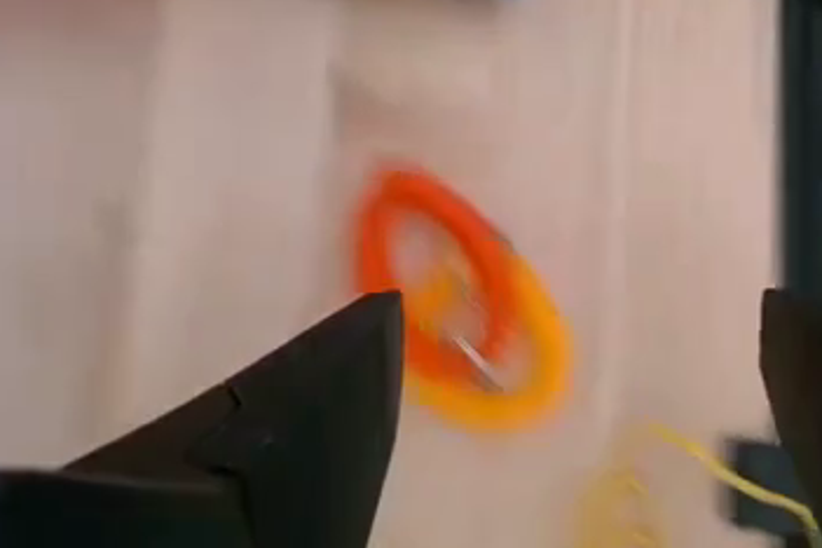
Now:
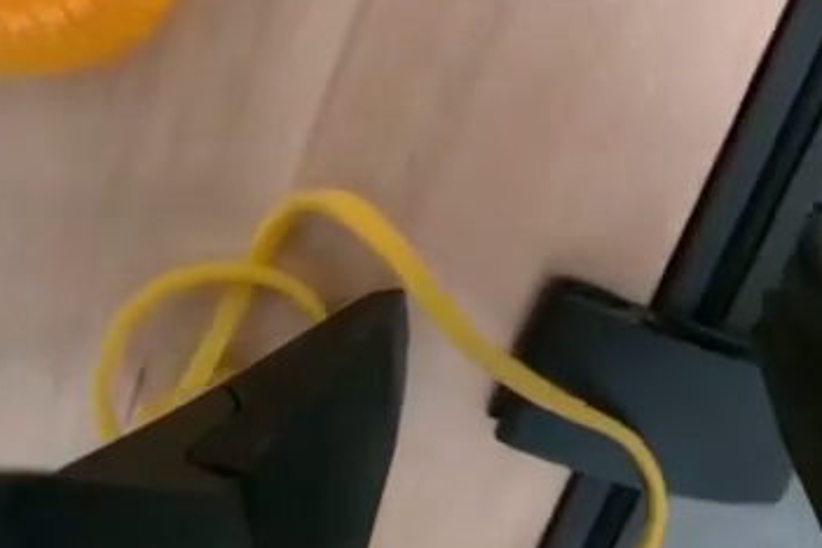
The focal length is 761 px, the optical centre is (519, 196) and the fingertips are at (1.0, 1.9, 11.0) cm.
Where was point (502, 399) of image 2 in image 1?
[733, 509]
